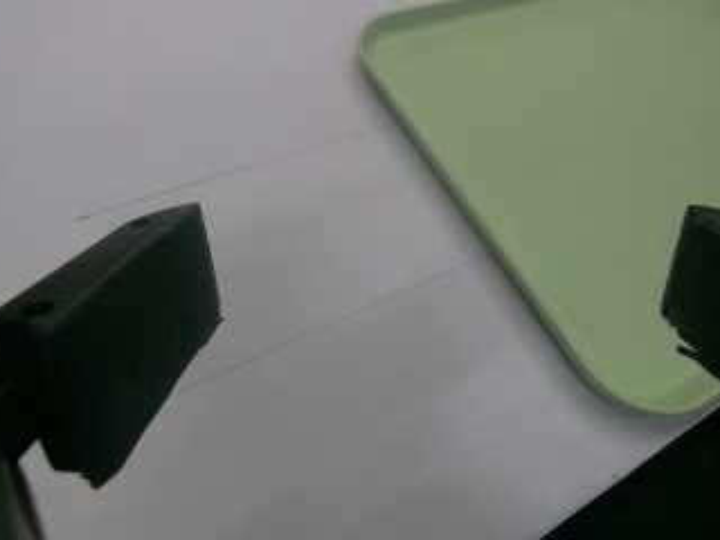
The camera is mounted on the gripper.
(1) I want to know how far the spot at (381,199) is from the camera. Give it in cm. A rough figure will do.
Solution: Roughly 24 centimeters.
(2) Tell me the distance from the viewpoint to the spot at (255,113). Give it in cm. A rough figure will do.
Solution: Roughly 26 centimeters.
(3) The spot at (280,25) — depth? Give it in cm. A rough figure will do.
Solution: Roughly 30 centimeters.
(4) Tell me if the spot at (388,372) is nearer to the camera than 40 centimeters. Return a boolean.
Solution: True
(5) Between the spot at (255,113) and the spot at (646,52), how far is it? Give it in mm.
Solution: Roughly 260 millimeters.
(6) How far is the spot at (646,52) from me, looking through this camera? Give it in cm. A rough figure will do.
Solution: Roughly 31 centimeters.
